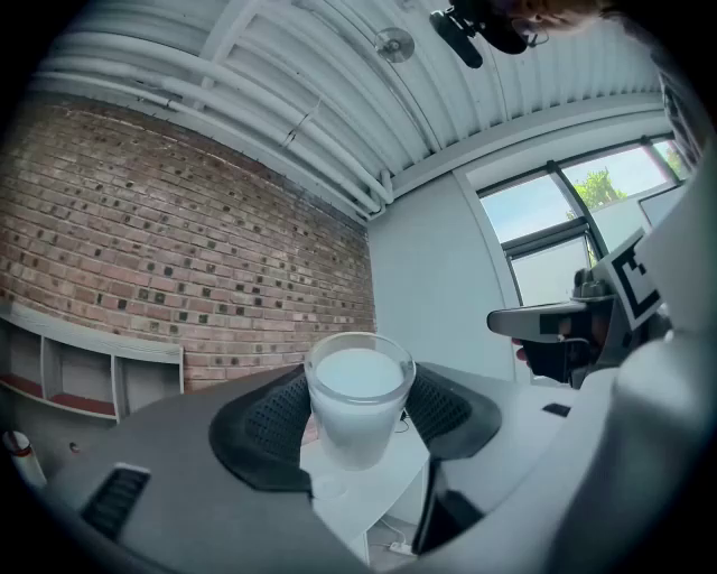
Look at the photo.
Input: Camera distance of point (325, 413)? (Unit: cm) Roughly is fine. Answer in JSON.
Output: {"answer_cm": 7}
Input: Out of point (504, 357) and the cup at pixel (359, 387), which one is the farther away? Answer in JSON.
Output: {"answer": "point (504, 357)"}
Input: How far off is point (433, 352) from whoever took this picture? (Unit: cm) Roughly is fine. Answer in JSON.
Output: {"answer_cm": 118}
Input: how far is it point (433, 352) to the cup at pixel (359, 387)
(Unit: cm) Roughly is fine. Answer in JSON.
Output: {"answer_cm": 133}
Input: Depth to point (217, 346), please. (Unit: cm) Roughly is fine. Answer in JSON.
Output: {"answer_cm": 59}
